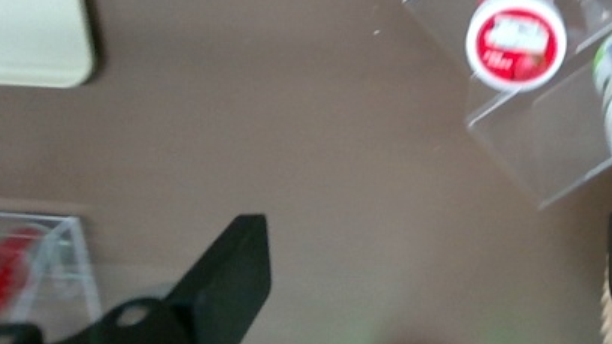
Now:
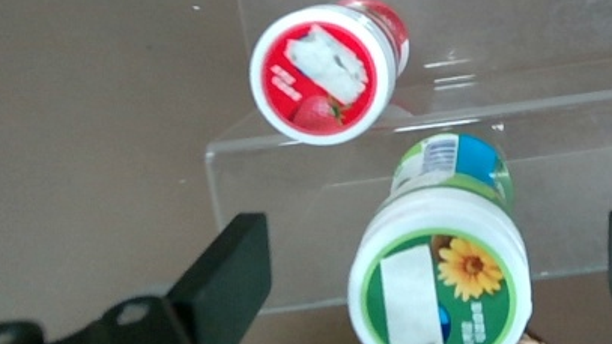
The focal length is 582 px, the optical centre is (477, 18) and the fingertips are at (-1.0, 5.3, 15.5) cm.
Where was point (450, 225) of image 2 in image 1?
out of view
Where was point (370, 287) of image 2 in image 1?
out of view
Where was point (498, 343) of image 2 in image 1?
out of view
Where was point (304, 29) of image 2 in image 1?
[490, 21]
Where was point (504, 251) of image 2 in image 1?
out of view
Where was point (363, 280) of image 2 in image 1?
out of view
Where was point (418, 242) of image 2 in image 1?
out of view
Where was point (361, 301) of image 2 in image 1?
out of view
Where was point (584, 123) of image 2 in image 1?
out of view
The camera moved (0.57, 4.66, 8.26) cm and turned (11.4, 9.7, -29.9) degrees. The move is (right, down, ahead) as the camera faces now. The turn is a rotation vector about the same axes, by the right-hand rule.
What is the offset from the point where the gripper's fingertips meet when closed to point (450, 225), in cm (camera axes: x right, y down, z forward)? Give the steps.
Same point in image 1: out of view, so can't triangulate
Estimated depth ~ 16.8 cm
Right of the camera = (x - centre x) * depth / focal length = (450 - 477) * 16.8 / 582 = -0.8 cm
Down from the camera = (y - centre y) * depth / focal length = (225 - 18) * 16.8 / 582 = 6.0 cm
Offset = (right, down, depth) - fingertips = (-0.8, 6.0, 16.8) - (-1.0, 5.3, 15.5) = (0.2, 0.7, 1.3) cm
If I closed now, would that point be between the fingertips? maybe
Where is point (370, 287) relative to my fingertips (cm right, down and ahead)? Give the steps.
Same point in image 1: out of view, so can't triangulate
Estimated depth ~ 16.7 cm
Right of the camera = (x - centre x) * depth / focal length = (370 - 477) * 16.7 / 582 = -3.1 cm
Down from the camera = (y - centre y) * depth / focal length = (287 - 18) * 16.7 / 582 = 7.7 cm
Offset = (right, down, depth) - fingertips = (-3.1, 7.7, 16.7) - (-1.0, 5.3, 15.5) = (-2.1, 2.4, 1.2) cm
If I closed now, would that point be between the fingertips? no
